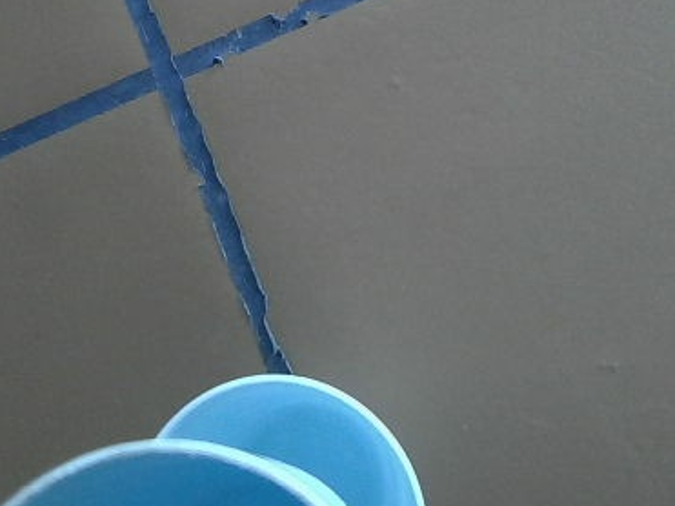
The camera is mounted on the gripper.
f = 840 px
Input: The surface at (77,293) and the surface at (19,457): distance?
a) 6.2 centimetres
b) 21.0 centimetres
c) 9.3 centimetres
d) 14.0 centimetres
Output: a)
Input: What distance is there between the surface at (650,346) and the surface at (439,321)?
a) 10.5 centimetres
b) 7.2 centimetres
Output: b)
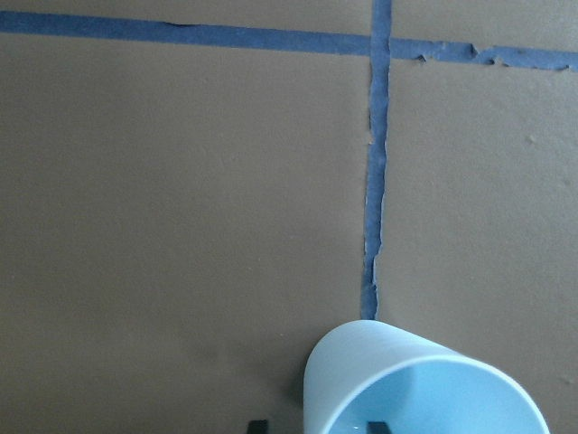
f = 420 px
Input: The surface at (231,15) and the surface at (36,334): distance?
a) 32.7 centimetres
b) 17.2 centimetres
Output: b)
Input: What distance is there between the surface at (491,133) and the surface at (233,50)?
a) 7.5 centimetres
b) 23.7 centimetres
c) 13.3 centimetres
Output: c)
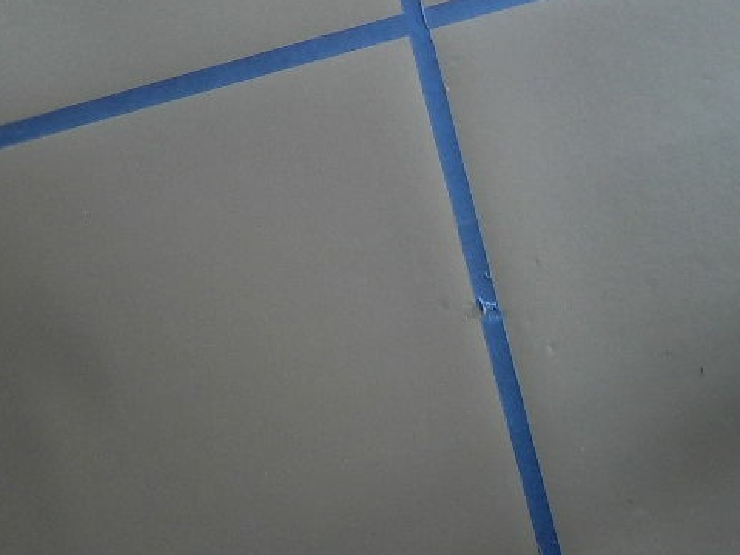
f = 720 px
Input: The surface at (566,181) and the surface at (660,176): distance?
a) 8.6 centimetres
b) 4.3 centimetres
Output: b)
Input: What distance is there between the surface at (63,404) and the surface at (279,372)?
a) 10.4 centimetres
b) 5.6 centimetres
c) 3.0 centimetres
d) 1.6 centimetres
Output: a)
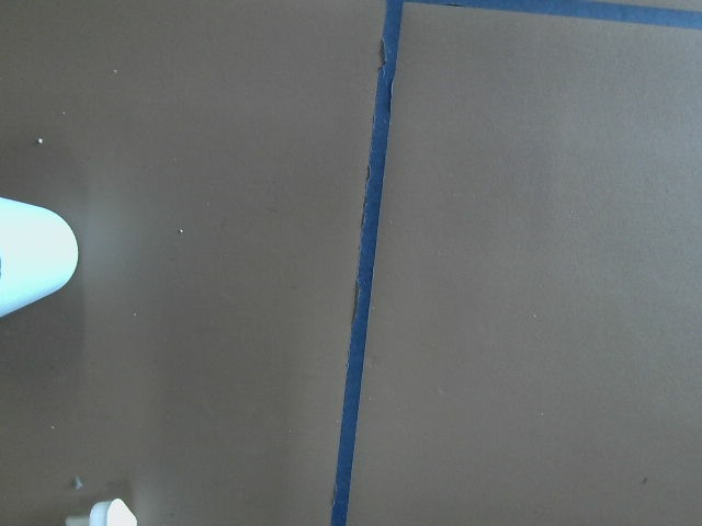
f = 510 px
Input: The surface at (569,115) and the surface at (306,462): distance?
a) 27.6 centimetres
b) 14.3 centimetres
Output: a)
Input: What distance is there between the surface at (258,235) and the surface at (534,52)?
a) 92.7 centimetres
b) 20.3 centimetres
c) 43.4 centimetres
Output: b)
